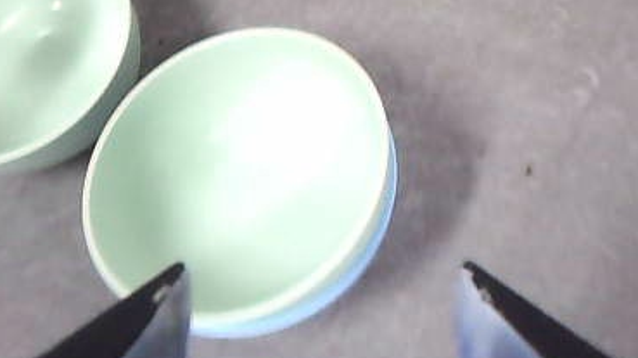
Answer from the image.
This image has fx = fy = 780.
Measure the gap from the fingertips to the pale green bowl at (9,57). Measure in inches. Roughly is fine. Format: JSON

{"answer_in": 15}

